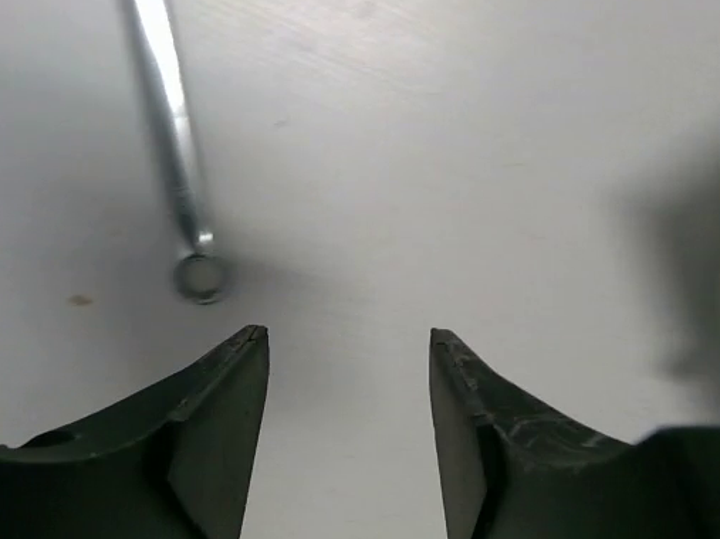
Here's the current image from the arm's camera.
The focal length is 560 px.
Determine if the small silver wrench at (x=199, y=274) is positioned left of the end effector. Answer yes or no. yes
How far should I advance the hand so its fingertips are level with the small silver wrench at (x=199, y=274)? Estimated 2.2 inches.
